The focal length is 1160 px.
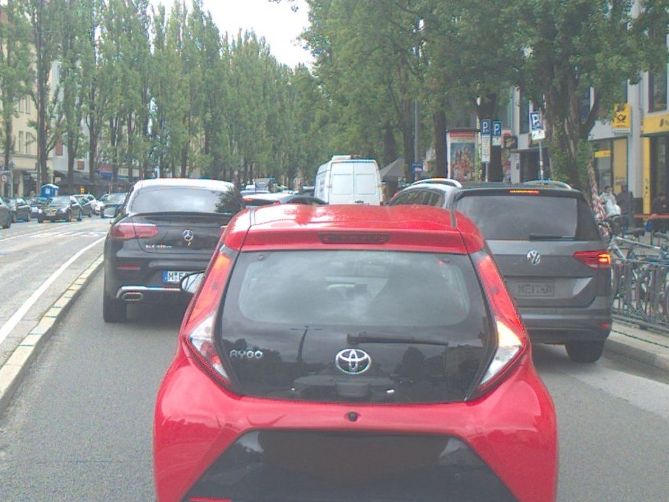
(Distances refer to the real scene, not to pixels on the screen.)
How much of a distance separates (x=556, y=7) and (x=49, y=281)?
15409mm

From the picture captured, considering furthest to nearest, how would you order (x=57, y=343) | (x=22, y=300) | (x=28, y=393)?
(x=22, y=300)
(x=57, y=343)
(x=28, y=393)

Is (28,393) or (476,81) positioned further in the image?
(476,81)

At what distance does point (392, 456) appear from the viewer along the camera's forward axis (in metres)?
4.49

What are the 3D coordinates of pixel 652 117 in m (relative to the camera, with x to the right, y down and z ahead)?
(12.07, -4.87, 45.48)

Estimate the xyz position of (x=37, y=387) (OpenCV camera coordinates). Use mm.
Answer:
(-2267, 998, 8705)

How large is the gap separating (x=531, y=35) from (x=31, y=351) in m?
20.5

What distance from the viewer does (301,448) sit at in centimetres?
442

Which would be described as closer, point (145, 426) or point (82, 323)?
point (145, 426)

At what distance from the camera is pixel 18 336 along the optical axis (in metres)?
11.0

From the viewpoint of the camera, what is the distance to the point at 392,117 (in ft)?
176

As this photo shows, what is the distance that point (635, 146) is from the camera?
46.8 m

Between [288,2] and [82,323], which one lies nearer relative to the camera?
[82,323]

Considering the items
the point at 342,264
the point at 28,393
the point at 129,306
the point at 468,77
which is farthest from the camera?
the point at 468,77

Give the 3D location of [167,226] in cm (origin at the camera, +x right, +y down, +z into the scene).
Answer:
(-180, -25, 1233)

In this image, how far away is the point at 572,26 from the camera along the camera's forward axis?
92.2 ft

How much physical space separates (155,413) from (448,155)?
3946cm

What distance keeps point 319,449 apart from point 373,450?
208 millimetres

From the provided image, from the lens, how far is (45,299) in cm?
1438

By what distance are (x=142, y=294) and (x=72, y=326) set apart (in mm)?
1010

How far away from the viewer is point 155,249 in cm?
1228

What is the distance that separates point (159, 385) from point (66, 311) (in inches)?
183

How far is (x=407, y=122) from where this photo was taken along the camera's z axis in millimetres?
54040
